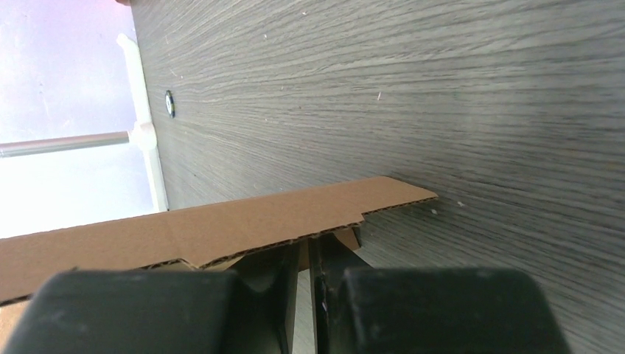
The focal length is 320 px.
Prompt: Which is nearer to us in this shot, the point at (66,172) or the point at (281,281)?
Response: point at (281,281)

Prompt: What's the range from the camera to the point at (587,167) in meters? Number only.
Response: 0.079

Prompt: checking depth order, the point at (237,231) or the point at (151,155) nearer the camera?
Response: point at (237,231)

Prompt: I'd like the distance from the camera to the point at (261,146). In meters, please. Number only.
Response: 0.235

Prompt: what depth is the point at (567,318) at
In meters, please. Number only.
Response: 0.090

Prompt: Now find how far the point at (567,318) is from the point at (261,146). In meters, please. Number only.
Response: 0.193

